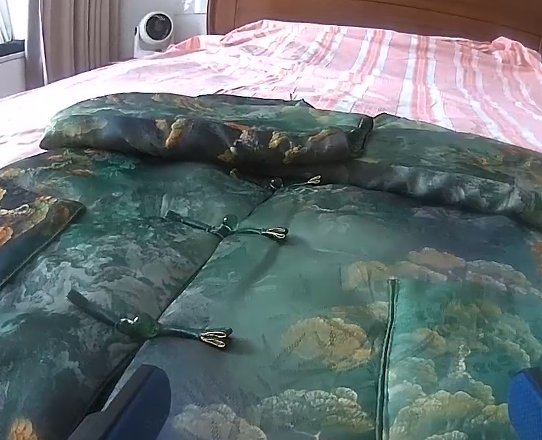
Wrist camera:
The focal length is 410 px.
Estimate how far from the lens the spot at (271,19) is. I need it in inches. Roughly is fine.
Answer:
72 inches
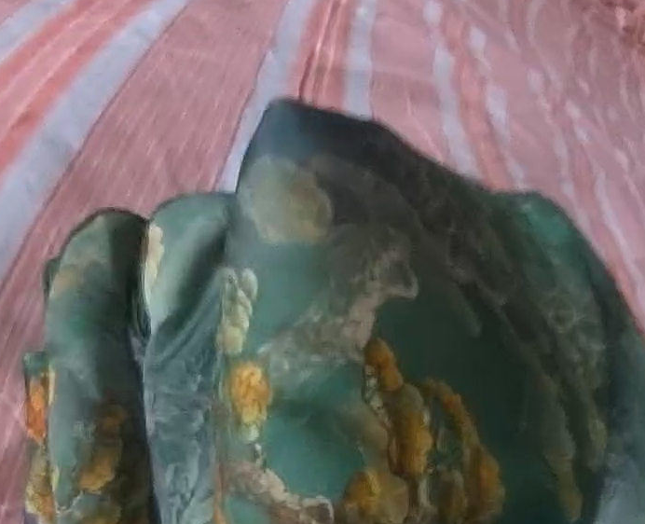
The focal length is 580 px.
Estimate how far from the lens the spot at (581,68) is. I need it in inches. Roughly is fine.
Answer:
42 inches
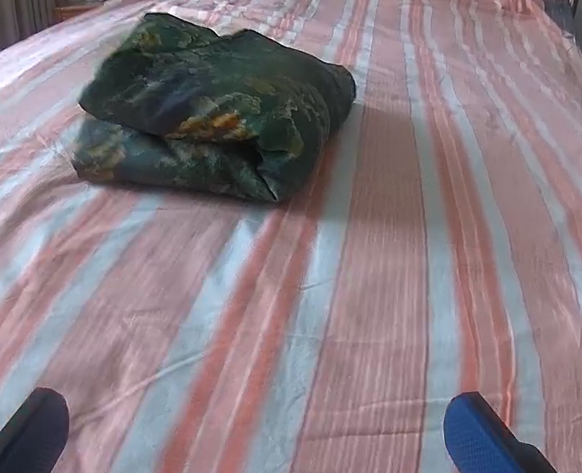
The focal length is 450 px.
Estimate how far from the lens the spot at (251,211) is. I need it in inches. Roughly is fine.
Answer:
17 inches
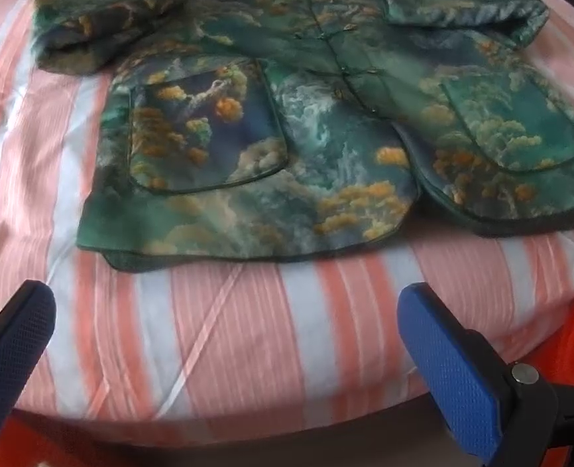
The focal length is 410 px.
Estimate how far from the lens the spot at (36,253) is. I need it in inches. Roughly is fine.
Answer:
12 inches
